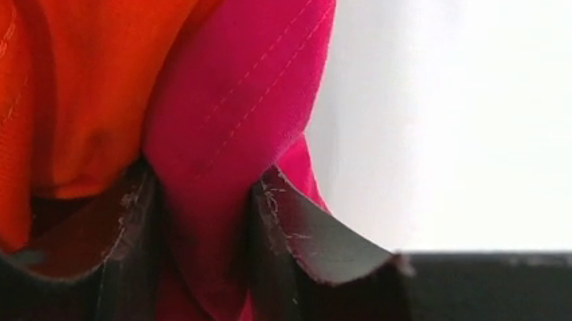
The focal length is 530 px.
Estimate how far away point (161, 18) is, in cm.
9.2
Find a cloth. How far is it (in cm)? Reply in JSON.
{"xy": [238, 85], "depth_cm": 9.9}
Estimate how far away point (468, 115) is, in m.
0.193
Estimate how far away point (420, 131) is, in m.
0.200
